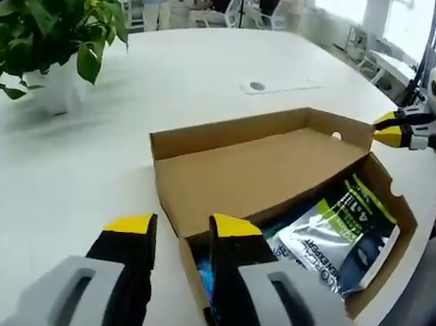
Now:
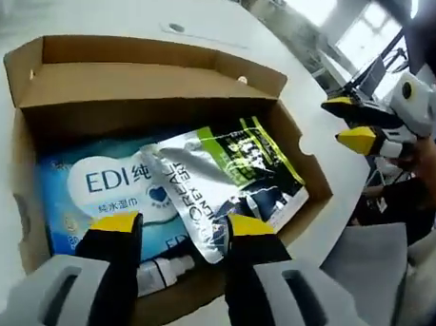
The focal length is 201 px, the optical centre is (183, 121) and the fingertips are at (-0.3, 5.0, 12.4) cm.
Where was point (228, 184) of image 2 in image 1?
[345, 244]
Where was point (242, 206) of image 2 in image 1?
[355, 258]
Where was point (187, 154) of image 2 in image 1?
[312, 229]
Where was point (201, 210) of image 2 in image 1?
[329, 271]
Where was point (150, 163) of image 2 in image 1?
[288, 244]
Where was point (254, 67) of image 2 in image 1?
[344, 121]
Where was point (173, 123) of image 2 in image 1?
[299, 205]
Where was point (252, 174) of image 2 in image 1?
[360, 229]
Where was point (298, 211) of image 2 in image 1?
[393, 248]
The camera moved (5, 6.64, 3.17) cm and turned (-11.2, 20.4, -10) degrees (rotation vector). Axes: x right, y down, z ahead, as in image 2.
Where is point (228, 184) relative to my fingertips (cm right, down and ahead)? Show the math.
Same point in image 1: (345, 244)
Lens distortion: too large to triangulate
Estimated depth ≈ 17.3 cm
Right of the camera ≈ 4.1 cm
Down from the camera ≈ 5.7 cm
Offset = (right, down, depth) - fingertips = (4.1, 5.7, 17.3) - (-0.3, 5.0, 12.4) = (4.4, 0.7, 4.9) cm
Would the fingertips close on that exact spot? no
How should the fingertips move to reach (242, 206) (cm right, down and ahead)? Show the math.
Same point in image 1: (355, 258)
Lens distortion: too large to triangulate
Estimated depth ≈ 15.9 cm
Right of the camera ≈ 5.1 cm
Down from the camera ≈ 7.4 cm
Offset = (right, down, depth) - fingertips = (5.1, 7.4, 15.9) - (-0.3, 5.0, 12.4) = (5.4, 2.4, 3.5) cm
Would the fingertips close on that exact spot? no
